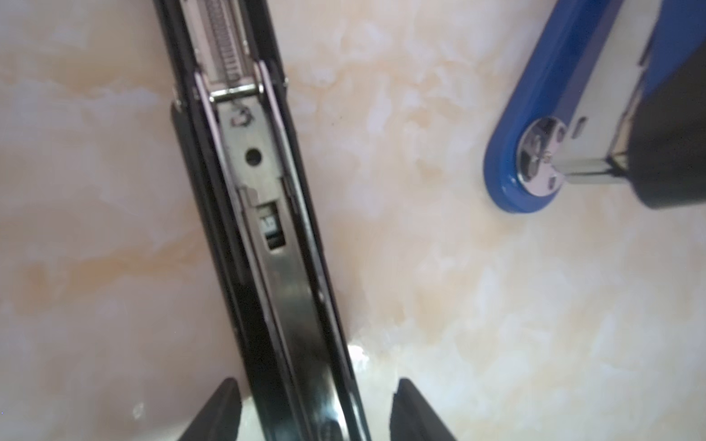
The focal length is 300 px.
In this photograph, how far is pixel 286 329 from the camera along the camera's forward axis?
0.247 ft

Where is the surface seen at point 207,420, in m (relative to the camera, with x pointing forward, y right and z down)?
(0.070, -0.036, 0.046)

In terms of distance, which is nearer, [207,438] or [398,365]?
[207,438]

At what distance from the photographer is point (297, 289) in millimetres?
75

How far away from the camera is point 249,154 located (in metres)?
0.068

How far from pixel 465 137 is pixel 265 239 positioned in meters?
0.091

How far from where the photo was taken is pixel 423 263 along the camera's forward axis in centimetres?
12.4

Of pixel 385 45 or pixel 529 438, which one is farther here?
pixel 529 438

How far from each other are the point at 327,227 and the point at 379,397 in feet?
0.224

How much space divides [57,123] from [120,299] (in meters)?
0.048

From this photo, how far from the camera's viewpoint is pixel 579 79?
130 mm

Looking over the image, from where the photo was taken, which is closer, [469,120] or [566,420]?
[469,120]

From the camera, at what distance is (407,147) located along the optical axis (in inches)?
4.53

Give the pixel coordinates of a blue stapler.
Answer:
(586,84)

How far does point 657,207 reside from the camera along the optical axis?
0.321 ft

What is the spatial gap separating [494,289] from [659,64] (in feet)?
0.279

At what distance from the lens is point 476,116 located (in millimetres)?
126

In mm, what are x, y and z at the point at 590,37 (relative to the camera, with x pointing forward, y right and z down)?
(134, 93, -68)
